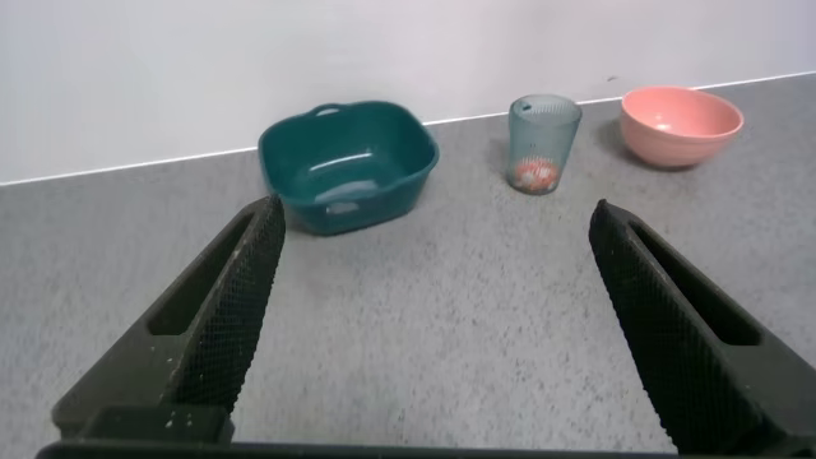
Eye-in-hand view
The cup vs the tub, which is nearer the lens? Answer: cup
real length of the cup in m? Digits only. Answer: 0.131
how wide would u say the cup is
In m, please. Digits only. Answer: 0.074
